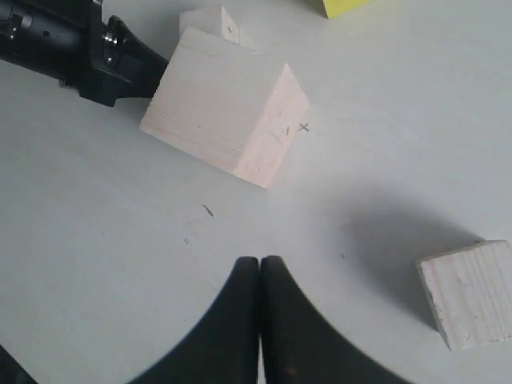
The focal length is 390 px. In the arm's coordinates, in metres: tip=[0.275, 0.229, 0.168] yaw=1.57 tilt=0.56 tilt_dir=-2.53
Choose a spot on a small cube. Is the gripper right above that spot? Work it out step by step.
Small cube: at (466, 282)
Spot straight below the gripper: (337, 245)
Error right in the picture ≈ 0.078 m
Error up in the picture ≈ -0.013 m
Picture right, in the arm's axes = (cos(yaw), sin(yaw)) = (cos(1.57), sin(1.57)) = (0.001, 1.000)
Picture up, in the arm's axes = (-sin(yaw), cos(yaw)) = (-1.000, 0.001)
Move = error right × picture right + error up × picture up = 0.078 × (0.001, 1.000) + (-0.013) × (-1.000, 0.001) = (0.013, 0.078) m
Goal = tip + move = (0.275, 0.229) + (0.013, 0.078) = (0.288, 0.307) m
Length of the move = √(0.013² + 0.078²) = 0.079 m
Lined up (within 0.02 m)? 0.079 ≥ 0.02, so no
